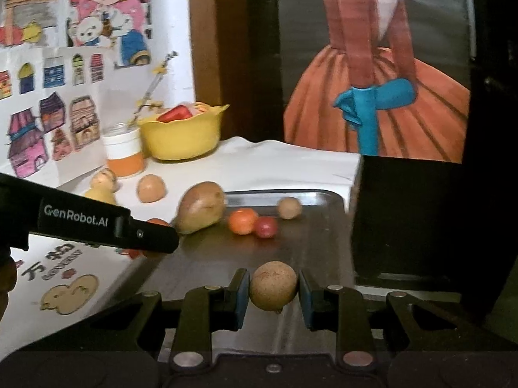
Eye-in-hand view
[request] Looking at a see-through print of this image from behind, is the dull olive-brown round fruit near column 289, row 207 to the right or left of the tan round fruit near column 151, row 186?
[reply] left
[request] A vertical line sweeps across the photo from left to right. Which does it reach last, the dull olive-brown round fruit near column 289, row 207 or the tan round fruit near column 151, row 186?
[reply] the dull olive-brown round fruit
